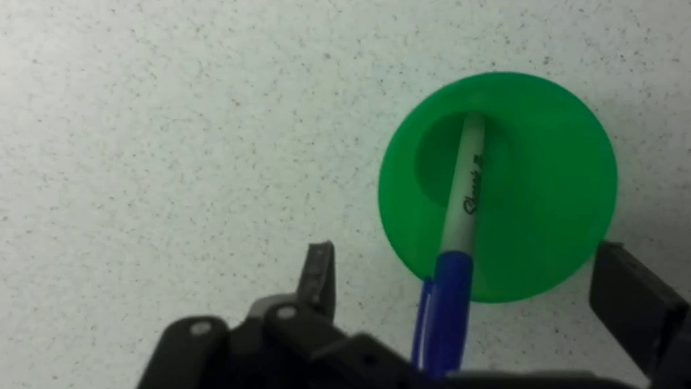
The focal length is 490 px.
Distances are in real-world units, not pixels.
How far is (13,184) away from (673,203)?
0.329m

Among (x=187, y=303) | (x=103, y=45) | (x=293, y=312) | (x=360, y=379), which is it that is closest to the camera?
(x=360, y=379)

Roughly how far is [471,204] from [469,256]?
0.023 m

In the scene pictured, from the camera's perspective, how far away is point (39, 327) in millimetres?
274

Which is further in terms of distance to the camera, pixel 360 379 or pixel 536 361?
pixel 536 361

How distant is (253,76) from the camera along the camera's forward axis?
0.236m

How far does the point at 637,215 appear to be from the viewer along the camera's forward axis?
23.2 cm

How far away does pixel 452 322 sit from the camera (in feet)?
0.471

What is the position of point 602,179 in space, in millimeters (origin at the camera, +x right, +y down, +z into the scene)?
(84, -5, 156)

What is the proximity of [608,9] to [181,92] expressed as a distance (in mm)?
201

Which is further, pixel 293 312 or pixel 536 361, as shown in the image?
pixel 536 361

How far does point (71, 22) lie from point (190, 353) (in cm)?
20.3

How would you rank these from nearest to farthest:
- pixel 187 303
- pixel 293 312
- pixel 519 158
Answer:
pixel 293 312 < pixel 519 158 < pixel 187 303

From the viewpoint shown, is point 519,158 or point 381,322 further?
point 381,322

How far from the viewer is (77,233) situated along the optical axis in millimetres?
261

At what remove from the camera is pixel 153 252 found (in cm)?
25.9

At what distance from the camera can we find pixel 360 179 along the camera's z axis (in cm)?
24.1

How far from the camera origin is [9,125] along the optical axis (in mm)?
252

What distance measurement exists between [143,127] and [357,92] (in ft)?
0.350

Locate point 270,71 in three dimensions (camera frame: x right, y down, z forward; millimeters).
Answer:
(-36, -58, 235)

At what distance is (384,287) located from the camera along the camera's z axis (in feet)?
0.826

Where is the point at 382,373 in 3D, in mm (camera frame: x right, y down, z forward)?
(7, 32, 88)

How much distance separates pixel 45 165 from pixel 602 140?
10.01 inches
